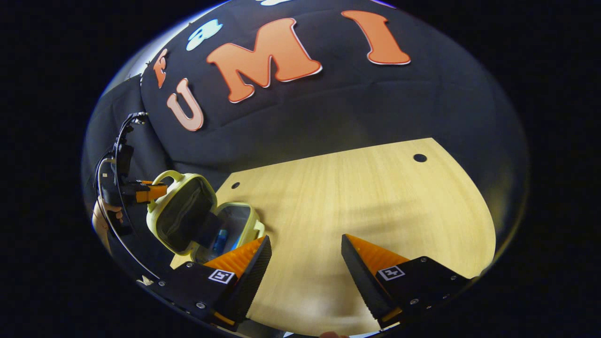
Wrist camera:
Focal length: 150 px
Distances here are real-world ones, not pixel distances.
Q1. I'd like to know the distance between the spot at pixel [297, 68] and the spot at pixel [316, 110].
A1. 7.1 inches

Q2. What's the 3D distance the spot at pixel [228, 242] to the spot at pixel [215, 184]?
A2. 23.5 inches

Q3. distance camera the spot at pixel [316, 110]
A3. 18.7 inches

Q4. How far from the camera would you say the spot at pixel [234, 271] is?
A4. 3.1 inches

